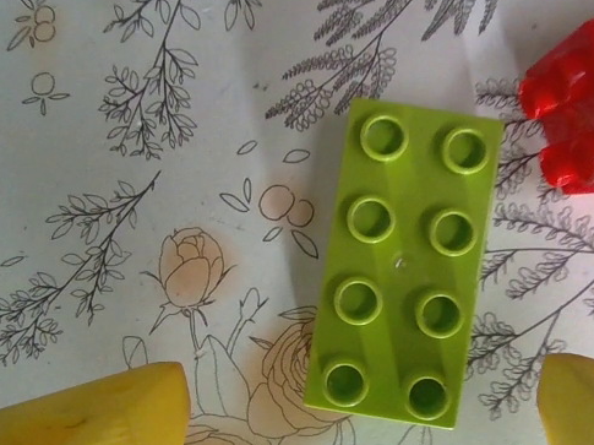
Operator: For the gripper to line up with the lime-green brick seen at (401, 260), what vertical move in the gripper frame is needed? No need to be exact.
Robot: 2 cm up
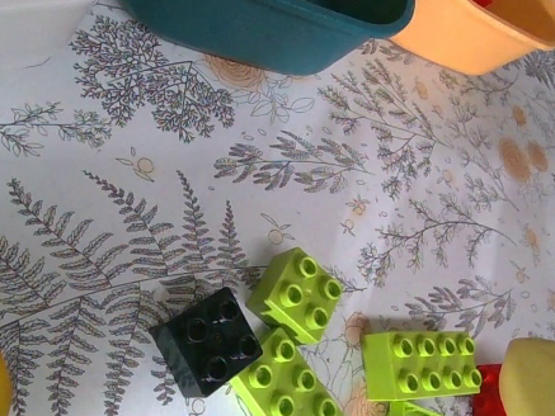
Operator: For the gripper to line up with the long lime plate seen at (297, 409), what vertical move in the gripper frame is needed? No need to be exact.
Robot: 10 cm down
